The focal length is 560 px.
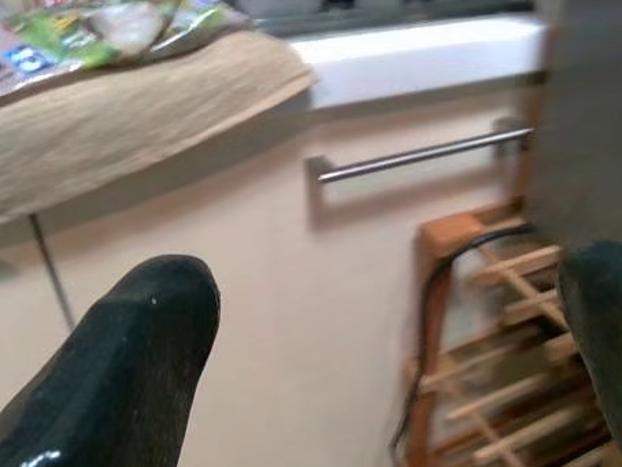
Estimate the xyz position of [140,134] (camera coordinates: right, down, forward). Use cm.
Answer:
(-9.9, -5.7, 33.1)

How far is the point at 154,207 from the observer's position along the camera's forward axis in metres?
0.382

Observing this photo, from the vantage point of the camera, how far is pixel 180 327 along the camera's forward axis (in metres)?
0.082

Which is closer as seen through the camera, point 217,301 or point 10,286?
point 217,301

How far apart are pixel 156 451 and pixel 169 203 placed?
323 millimetres

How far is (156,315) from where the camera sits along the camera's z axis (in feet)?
0.248

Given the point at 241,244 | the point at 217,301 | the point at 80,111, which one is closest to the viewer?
the point at 217,301

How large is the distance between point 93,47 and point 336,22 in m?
0.177

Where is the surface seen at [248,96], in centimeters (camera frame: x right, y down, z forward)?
(-3.8, -8.5, 34.9)

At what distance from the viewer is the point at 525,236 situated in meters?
0.509

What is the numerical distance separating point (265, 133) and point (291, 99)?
0.030 metres

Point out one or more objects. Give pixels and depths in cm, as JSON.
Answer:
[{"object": "pale cabinet", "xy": [313, 285], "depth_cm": 47.1}, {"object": "packet", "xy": [107, 26], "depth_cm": 34.4}]

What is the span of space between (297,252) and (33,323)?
0.633ft

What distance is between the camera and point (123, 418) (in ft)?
0.213

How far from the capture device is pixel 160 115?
1.089 feet

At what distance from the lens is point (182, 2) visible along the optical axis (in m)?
0.374

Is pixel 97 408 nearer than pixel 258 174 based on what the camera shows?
Yes

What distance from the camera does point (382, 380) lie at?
56.6 centimetres
